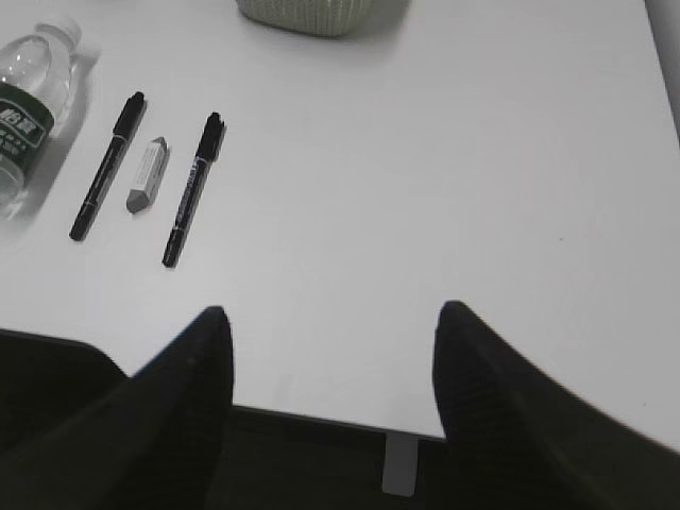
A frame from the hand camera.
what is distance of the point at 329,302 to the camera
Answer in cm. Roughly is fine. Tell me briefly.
The distance between the lens and the point at 329,302 is 36 centimeters.
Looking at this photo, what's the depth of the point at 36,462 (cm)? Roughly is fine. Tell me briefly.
From the viewpoint of this photo, the point at 36,462 is 6 centimeters away.
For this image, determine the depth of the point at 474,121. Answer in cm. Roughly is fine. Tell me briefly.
Measured from the camera, the point at 474,121 is 45 centimeters away.
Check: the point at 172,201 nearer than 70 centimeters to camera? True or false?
True
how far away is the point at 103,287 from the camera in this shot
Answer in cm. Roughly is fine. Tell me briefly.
Seen from the camera, the point at 103,287 lies at a depth of 36 centimeters.
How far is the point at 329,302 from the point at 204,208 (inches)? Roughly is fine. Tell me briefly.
Straight-line distance, the point at 329,302 to the point at 204,208: 5 inches.
